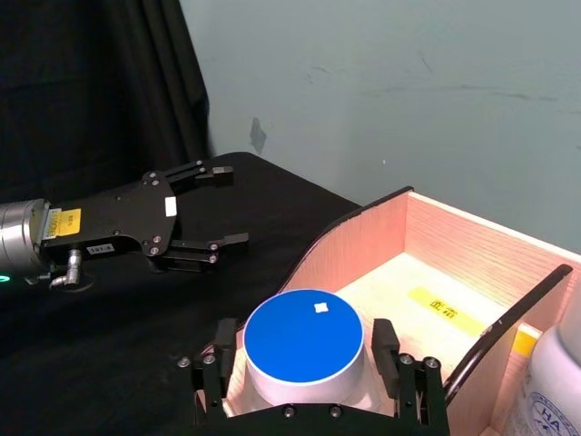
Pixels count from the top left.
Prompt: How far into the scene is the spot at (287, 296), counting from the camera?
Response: About 0.152 m

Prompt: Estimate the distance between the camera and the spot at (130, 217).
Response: About 0.274 m

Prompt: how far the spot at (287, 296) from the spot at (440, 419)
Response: About 0.070 m

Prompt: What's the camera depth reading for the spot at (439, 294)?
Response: About 0.244 m

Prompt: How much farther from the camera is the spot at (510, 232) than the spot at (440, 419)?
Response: About 0.096 m

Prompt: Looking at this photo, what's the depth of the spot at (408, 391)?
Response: About 0.122 m

